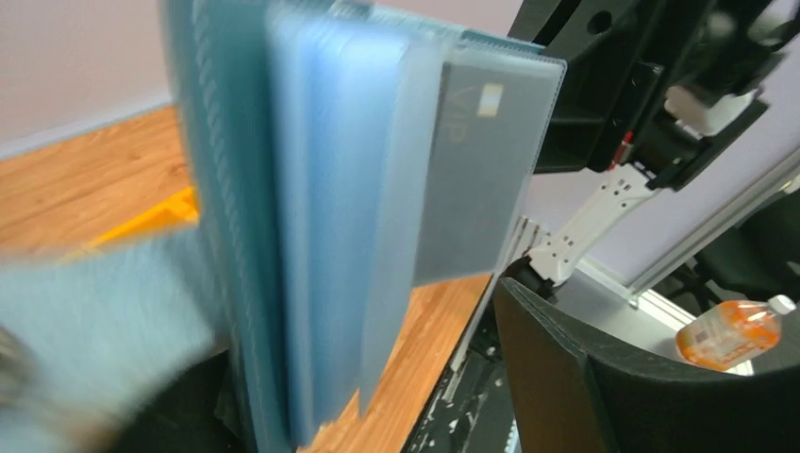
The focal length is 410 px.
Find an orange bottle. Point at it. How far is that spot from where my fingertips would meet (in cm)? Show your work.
Where the fingertips would meet: at (405, 281), depth ≈ 14.9 cm
Orange bottle: at (736, 335), depth ≈ 73.2 cm
Ahead = object depth - fingertip depth = 73.2 - 14.9 = 58.3 cm
Right of the fingertips ≈ 60.0 cm
Down from the fingertips ≈ 17.2 cm
Straight-line distance = sqrt(ahead^2 + right^2 + down^2) = sqrt(58.3^2 + 60.0^2 + 17.2^2) = 85.4 cm
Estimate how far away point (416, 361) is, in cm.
60.7
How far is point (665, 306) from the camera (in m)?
0.924
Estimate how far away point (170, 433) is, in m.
0.060
